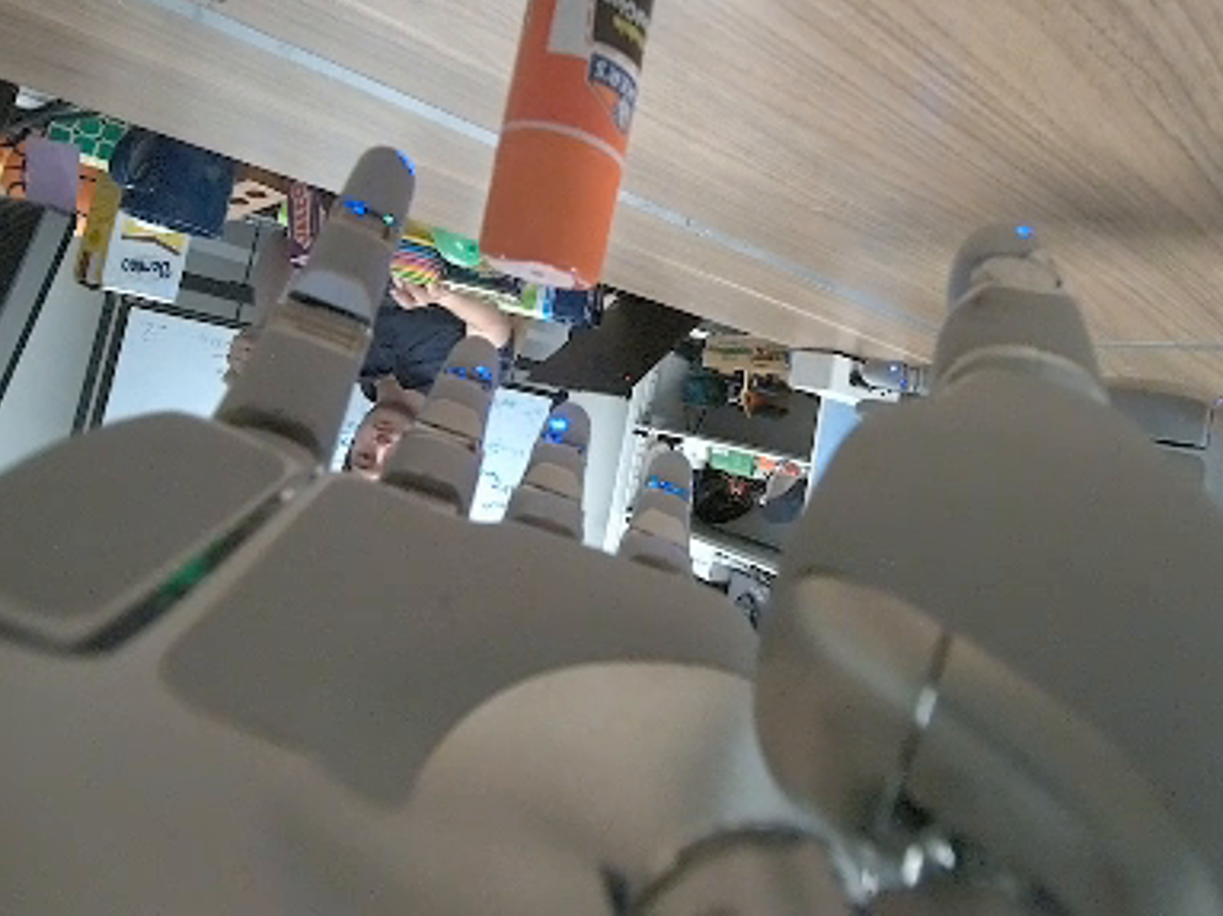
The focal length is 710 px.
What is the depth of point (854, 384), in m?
0.829
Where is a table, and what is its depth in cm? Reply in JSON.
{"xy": [1202, 55], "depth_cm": 20.7}
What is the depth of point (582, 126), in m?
0.146
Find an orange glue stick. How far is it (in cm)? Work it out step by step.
Position in the image: (585, 14)
Endpoints: (528, 9), (647, 33)
Span in the image = √((647 - 528)² + (33 - 9)²) = 121 px
Actual span ≈ 2.5 cm
Depth = focal length · actual span / span in the image = 710 · 2.5 / 121 = 14.7 cm
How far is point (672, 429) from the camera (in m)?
2.254
